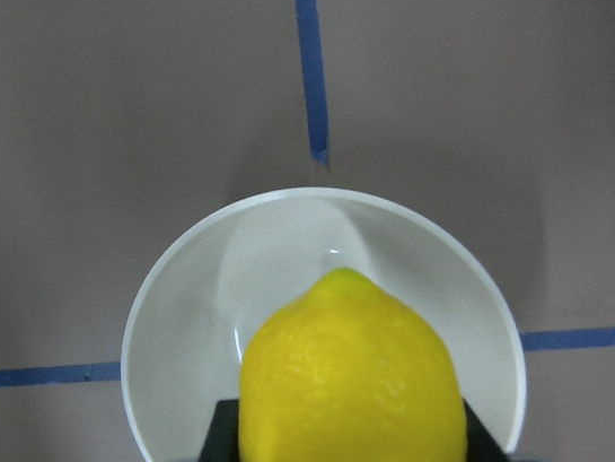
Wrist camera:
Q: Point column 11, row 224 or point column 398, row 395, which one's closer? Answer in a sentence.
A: Point column 398, row 395 is the nearer one.
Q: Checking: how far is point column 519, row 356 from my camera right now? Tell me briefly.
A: 187 millimeters.
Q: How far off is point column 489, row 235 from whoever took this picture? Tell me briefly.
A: 248 millimeters.
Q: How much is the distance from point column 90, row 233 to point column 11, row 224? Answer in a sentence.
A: I'd say 43 millimeters.
